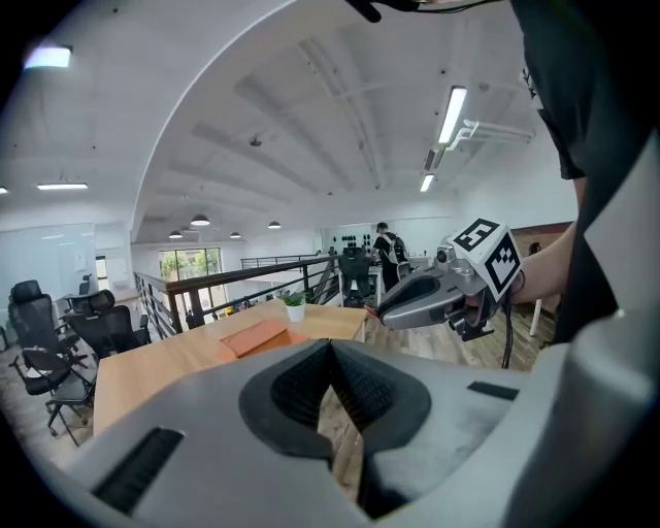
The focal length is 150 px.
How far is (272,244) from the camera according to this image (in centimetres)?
666.4

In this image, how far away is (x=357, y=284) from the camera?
2477 millimetres

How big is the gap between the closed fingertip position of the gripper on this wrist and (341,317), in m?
0.81

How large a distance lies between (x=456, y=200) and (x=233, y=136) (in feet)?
23.12

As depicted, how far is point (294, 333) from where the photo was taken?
0.62 meters

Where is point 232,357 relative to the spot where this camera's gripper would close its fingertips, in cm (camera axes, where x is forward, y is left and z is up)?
(31.4, 33.1, -25.8)

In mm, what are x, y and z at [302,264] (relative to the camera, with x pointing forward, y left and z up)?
(2034, 356, -6)

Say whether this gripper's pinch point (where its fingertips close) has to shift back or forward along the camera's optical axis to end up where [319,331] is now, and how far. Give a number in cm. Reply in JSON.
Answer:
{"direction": "forward", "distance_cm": 60.4}

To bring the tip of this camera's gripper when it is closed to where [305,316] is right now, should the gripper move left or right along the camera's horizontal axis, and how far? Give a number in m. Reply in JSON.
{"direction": "left", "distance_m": 0.152}

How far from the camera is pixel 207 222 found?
11.612 feet

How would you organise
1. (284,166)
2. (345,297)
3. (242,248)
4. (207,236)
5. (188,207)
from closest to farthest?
1. (345,297)
2. (284,166)
3. (188,207)
4. (207,236)
5. (242,248)

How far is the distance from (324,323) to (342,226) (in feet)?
18.09

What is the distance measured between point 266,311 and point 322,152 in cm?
408.2

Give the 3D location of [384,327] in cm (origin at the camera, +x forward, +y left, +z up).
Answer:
(212.2, -79.8, -93.1)

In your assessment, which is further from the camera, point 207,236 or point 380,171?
point 207,236

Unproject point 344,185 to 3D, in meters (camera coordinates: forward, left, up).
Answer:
(5.253, -0.553, 2.856)

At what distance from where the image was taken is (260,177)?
14.142 feet

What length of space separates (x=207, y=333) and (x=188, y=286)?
36.6 centimetres

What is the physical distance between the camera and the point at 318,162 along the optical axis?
3.82m

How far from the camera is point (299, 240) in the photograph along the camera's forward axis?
6.38 m

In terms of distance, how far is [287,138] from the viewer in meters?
2.85

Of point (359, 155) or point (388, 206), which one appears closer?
point (359, 155)

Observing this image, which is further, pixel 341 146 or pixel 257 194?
pixel 257 194

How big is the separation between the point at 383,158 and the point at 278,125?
8.924 ft

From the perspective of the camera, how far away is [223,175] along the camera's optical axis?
3703mm

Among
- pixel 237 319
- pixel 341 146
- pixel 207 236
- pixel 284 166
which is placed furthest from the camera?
pixel 207 236

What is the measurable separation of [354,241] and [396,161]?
3.29 m
